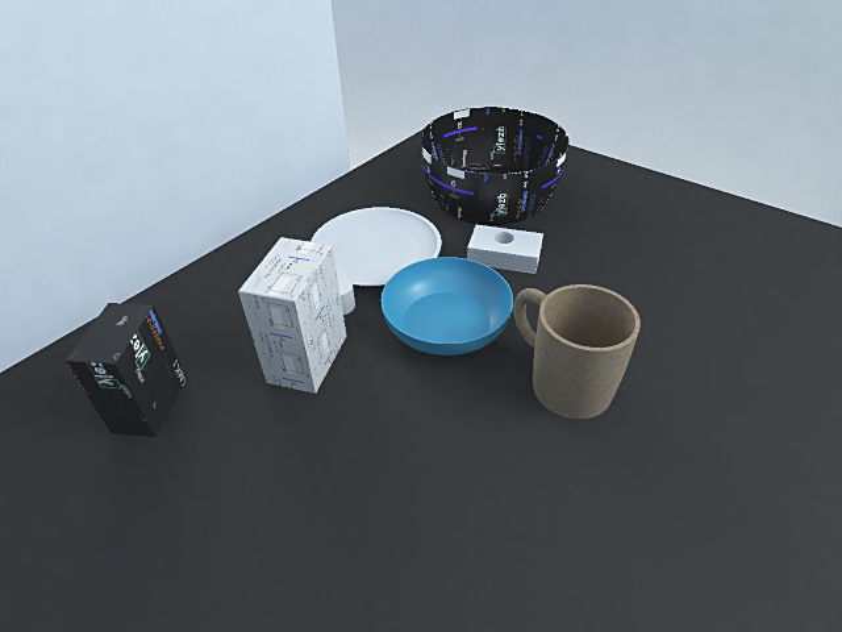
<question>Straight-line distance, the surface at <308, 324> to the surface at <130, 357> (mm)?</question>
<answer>124 mm</answer>
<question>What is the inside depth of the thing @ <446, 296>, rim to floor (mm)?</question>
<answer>28 mm</answer>
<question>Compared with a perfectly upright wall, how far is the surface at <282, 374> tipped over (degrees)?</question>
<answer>0°</answer>
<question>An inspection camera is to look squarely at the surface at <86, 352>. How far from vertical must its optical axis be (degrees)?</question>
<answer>0°</answer>
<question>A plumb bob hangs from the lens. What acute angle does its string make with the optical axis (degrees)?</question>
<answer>47°</answer>
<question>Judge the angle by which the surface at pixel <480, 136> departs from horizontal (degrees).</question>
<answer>78°</answer>
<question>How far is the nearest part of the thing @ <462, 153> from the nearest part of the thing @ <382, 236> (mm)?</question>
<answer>30 mm</answer>
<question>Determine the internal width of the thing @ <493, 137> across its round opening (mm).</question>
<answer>161 mm</answer>
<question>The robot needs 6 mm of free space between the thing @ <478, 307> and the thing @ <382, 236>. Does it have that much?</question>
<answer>yes</answer>
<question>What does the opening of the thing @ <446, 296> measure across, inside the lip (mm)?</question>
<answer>113 mm</answer>
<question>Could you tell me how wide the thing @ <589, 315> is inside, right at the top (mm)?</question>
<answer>64 mm</answer>
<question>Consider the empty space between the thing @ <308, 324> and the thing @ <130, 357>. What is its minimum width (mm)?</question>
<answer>68 mm</answer>
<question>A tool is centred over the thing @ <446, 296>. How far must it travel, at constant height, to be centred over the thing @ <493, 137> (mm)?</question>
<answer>229 mm</answer>
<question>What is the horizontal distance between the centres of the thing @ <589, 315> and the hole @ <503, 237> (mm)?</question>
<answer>184 mm</answer>
